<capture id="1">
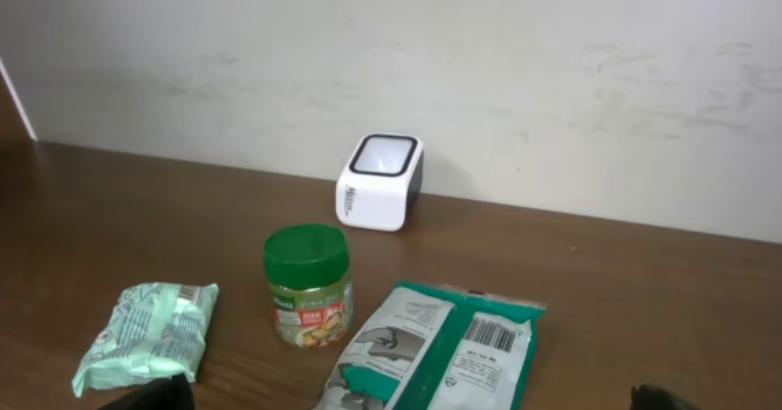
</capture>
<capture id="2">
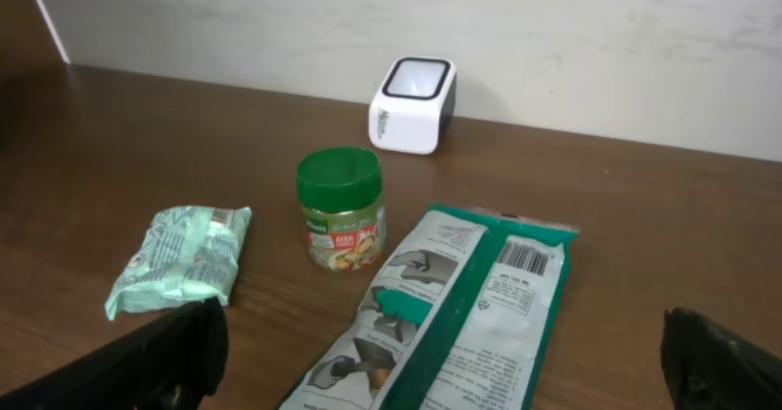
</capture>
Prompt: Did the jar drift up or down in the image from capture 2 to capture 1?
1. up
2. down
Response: 2.

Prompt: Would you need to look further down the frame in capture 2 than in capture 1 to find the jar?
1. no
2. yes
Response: 1.

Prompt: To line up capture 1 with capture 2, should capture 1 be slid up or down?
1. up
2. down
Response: 1.

